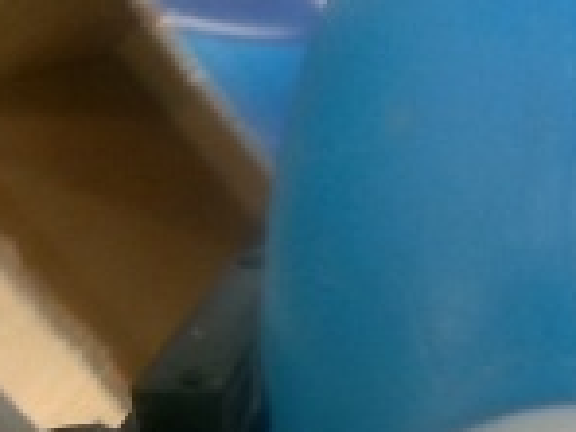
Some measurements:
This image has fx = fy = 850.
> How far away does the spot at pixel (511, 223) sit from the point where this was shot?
Roughly 6.8 centimetres.
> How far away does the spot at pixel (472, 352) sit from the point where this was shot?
Roughly 6.6 centimetres.
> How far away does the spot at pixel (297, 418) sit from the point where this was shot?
Roughly 7.6 centimetres.
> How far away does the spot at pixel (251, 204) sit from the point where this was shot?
Roughly 43.7 centimetres.
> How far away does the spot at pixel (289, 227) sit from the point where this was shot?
Roughly 8.0 centimetres.
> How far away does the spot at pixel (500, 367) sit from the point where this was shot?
Roughly 6.5 centimetres.
